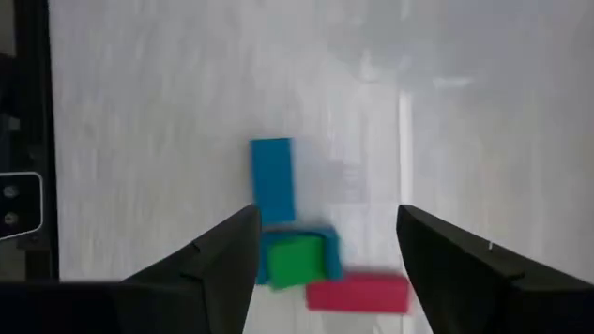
More than 130 millimetres between the camera and the green block seen at (296,260)? Answer yes or no.
Answer:
yes
How far does the camera sit from the red block seen at (358,292)? Answer in millimeters. Leave out the unit.
Answer:
217
For pixel (286,278) and pixel (330,118), whose distance to the camera is larger?
Answer:
pixel (330,118)
Depth of pixel (146,235) from the viewer? Answer in millimeters. Leave out the unit.
Answer:
231
In this image, is the long blue block seen at (271,180) over 500 millimetres away from the camera? Answer yes or no.
Answer:
no
how about pixel (210,157), is it farther than 400 millimetres from the camera
Answer yes or no.
Answer:
no
Checking: how far is pixel (437,26) from my camera right now? Answer in millimeters. Leave out the unit.
Answer:
228
